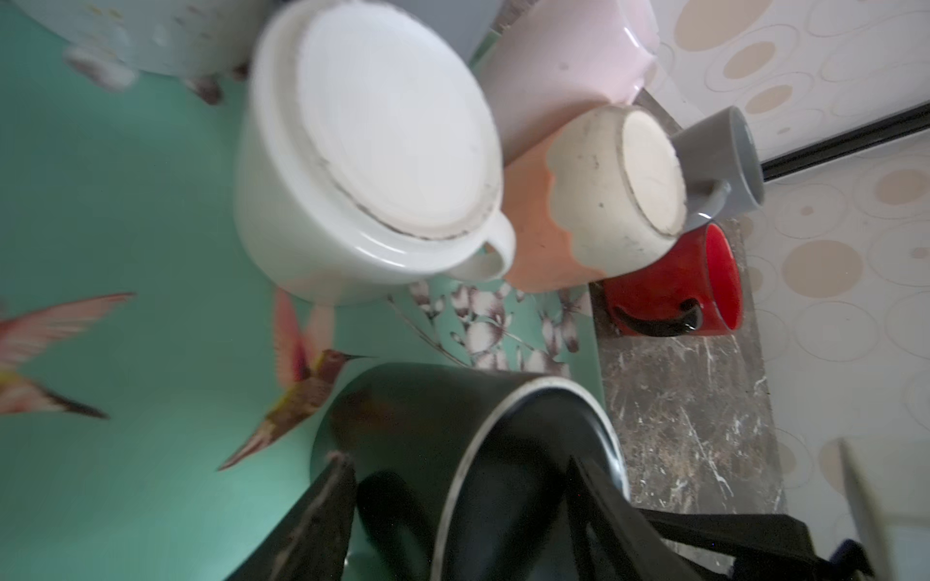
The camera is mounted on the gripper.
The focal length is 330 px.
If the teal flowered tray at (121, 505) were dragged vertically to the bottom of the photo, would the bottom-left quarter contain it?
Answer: yes
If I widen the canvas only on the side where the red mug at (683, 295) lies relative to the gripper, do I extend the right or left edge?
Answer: right
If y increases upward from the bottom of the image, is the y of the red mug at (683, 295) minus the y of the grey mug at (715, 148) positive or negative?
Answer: negative
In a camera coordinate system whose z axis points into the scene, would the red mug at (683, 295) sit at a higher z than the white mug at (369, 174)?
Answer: yes
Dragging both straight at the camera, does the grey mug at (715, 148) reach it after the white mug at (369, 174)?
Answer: yes
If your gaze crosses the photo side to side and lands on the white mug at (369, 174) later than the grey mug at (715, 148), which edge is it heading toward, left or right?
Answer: left
